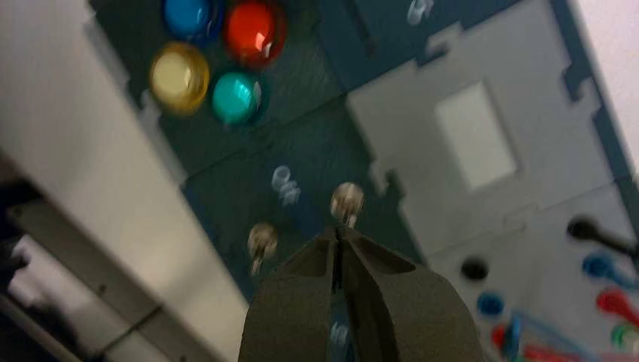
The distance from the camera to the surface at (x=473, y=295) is 17 centimeters.
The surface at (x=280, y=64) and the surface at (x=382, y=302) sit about 13 centimeters from each other.
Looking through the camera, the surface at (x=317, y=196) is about 17 centimeters away.
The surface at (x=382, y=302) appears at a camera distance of 7 centimeters.
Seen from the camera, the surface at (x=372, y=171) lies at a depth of 16 centimeters.
